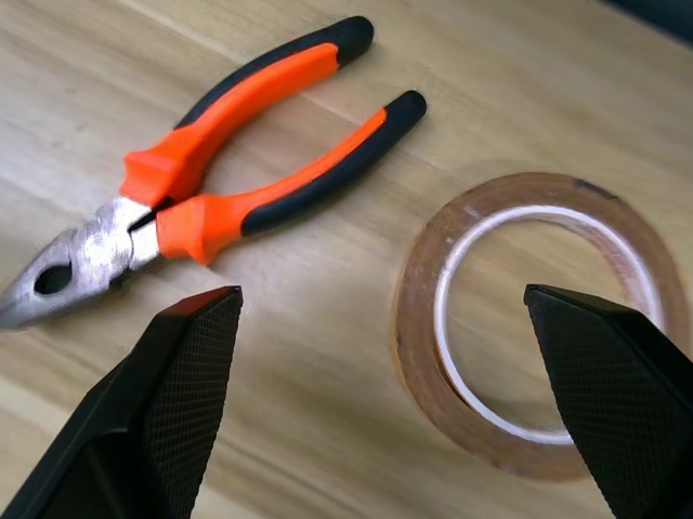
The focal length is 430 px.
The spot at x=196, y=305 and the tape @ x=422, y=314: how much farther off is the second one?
6.9 centimeters

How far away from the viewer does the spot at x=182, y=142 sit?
13.7 centimeters

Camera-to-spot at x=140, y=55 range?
15.9 centimeters

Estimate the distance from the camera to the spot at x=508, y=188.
16.3 centimeters

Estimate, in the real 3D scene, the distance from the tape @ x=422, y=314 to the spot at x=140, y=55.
14.2 centimeters

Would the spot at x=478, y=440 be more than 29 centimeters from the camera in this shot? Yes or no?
no

